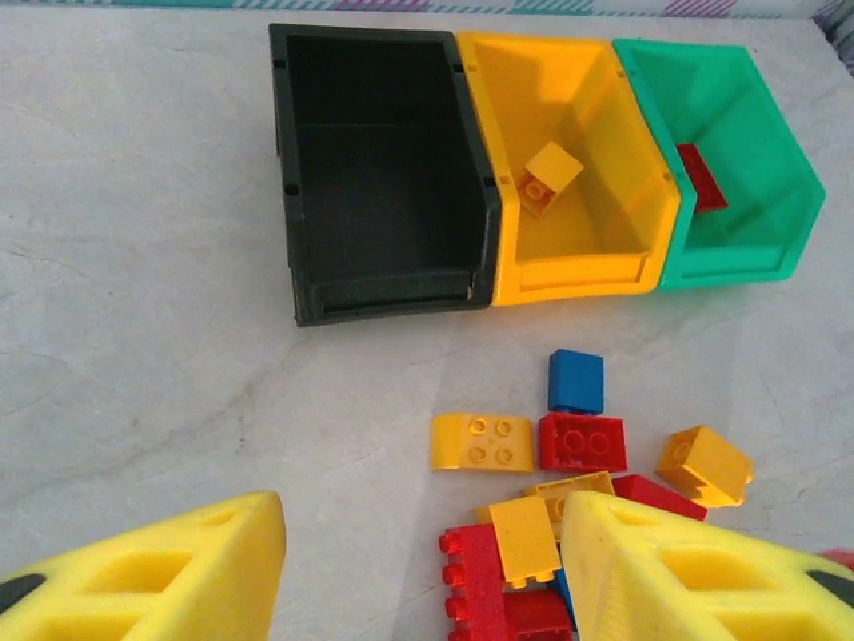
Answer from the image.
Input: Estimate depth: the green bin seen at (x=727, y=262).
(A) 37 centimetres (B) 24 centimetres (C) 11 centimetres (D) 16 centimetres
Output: (A) 37 centimetres
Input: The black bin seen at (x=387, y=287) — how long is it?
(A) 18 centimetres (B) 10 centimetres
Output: (A) 18 centimetres
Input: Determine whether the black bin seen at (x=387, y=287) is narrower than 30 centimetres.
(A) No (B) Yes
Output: (B) Yes
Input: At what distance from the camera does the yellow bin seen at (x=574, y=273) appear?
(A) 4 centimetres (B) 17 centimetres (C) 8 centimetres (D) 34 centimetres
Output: (D) 34 centimetres
